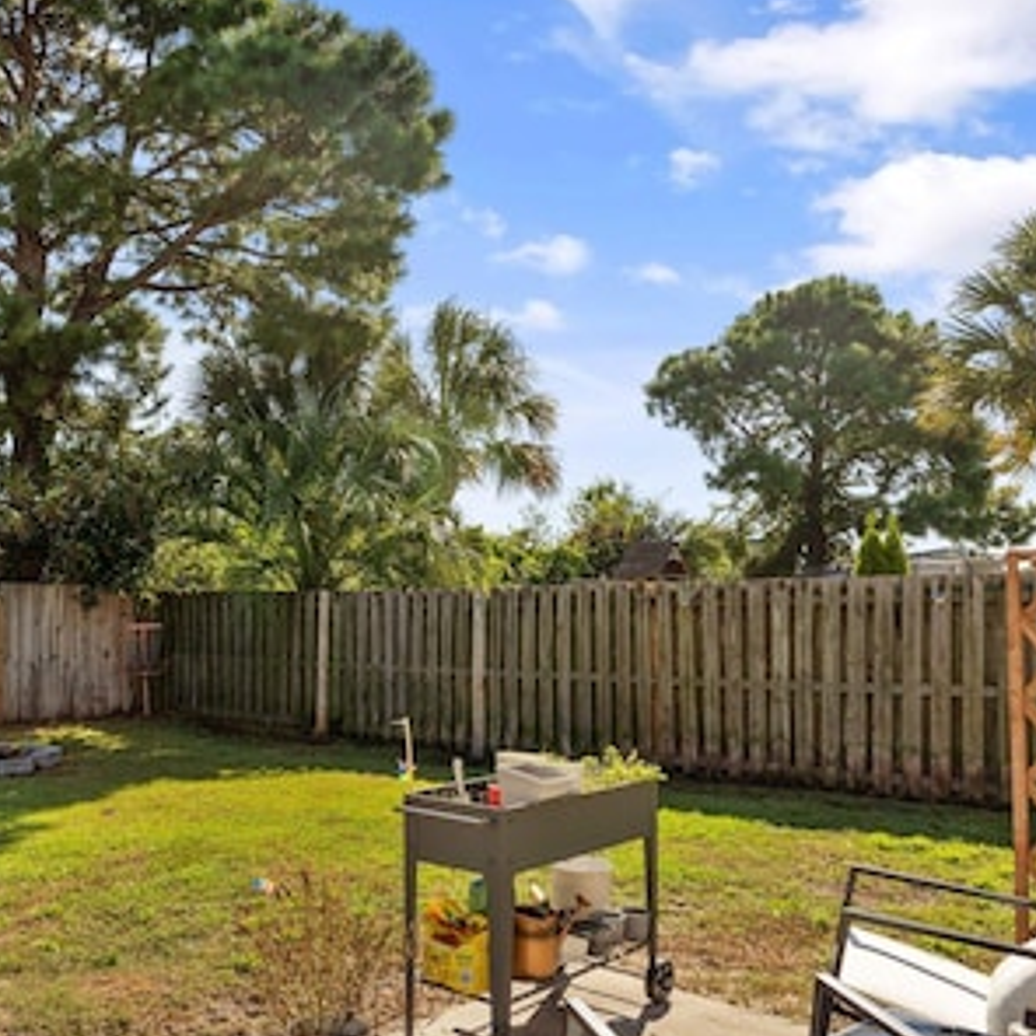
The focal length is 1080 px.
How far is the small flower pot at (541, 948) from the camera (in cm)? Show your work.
Edge pixels: (540, 905), (537, 982)
Real size ≈ 28.0 cm
Size in pixels = √((540 - 537)² + (982 - 905)²) = 77 px
Distance from the camera = focal length × real size / size in pixels = 1080 × 28.0 / 77 = 392.7 cm
